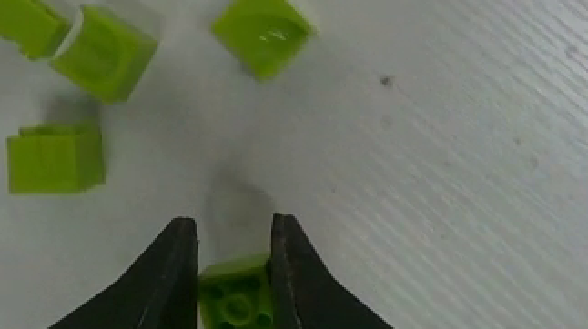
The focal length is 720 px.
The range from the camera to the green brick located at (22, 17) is 16.2 centimetres.
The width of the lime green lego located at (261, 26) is 1.7 centimetres.
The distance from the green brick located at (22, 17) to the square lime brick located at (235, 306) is 8.0 centimetres.
